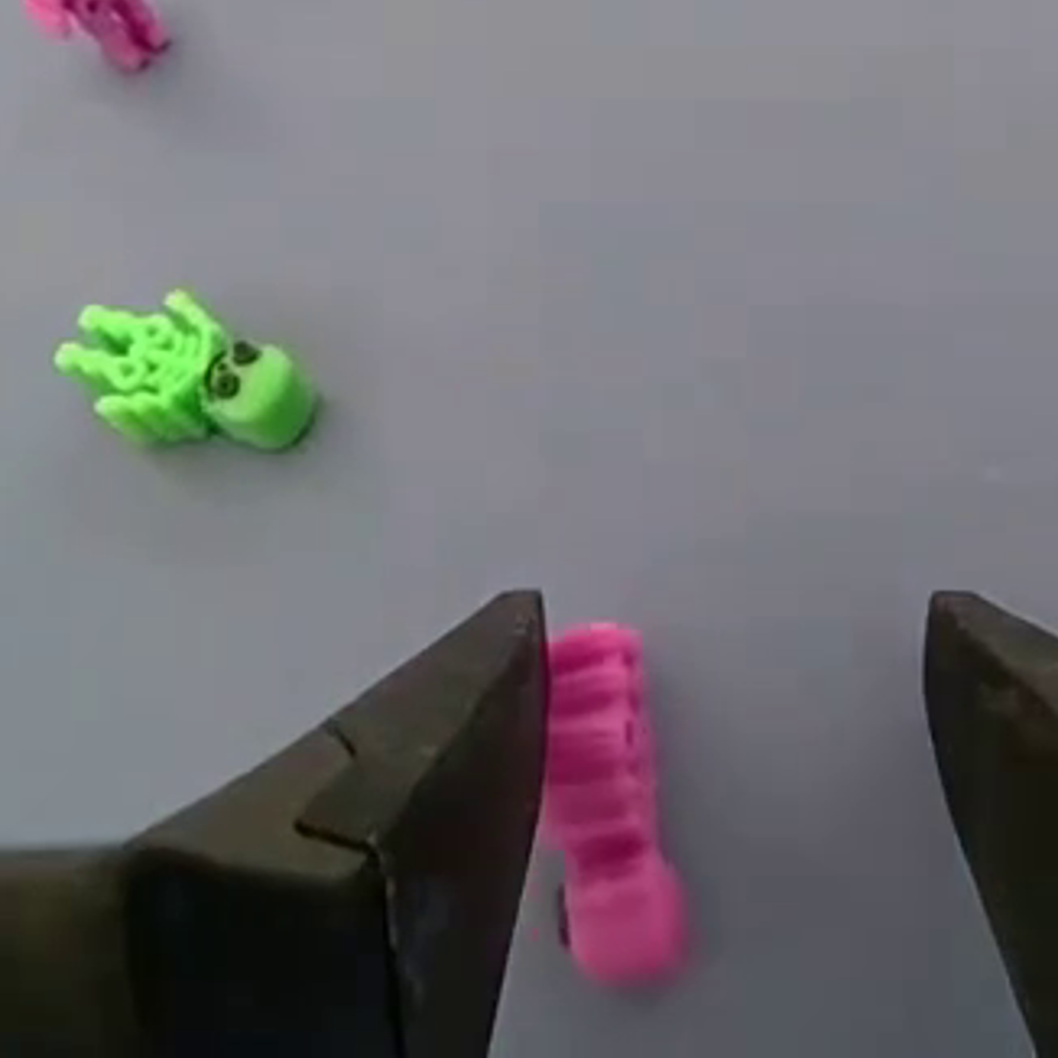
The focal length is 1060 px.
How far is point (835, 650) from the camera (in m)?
0.117
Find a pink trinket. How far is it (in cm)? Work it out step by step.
Position in the image: (611, 799)
Opposite edges: (573, 628), (636, 983)
Apparent size = sqrt((636 - 573)^2 + (983 - 628)^2) = 361 px
Physical size: about 3.6 cm
Depth = focal length * physical size / apparent size = 1060 * 3.6 / 361 = 10.6 cm
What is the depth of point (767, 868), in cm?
10.9
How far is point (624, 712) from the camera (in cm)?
11.0
